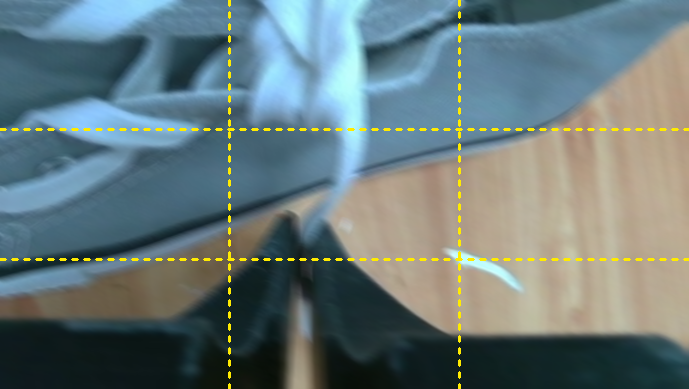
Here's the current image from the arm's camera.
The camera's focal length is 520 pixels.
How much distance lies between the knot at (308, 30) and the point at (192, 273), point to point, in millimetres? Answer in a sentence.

The knot at (308, 30) and the point at (192, 273) sit about 97 millimeters from each other.

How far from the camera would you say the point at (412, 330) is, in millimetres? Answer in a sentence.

In camera coordinates, the point at (412, 330) has a depth of 77 millimeters.

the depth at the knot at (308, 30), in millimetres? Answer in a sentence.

The range from the camera to the knot at (308, 30) is 95 millimeters.

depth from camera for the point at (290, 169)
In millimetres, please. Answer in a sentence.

Seen from the camera, the point at (290, 169) lies at a depth of 137 millimeters.

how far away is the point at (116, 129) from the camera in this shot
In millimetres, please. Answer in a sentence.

The point at (116, 129) appears at a camera distance of 100 millimeters.

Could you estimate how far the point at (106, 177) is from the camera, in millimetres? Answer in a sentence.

The picture puts the point at (106, 177) at a depth of 111 millimeters.

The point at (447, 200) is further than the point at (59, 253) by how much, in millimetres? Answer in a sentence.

In this image, the point at (447, 200) is behind the point at (59, 253) by roughly 65 millimeters.

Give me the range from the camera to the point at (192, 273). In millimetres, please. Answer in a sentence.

By my estimate, the point at (192, 273) is 163 millimeters from the camera.

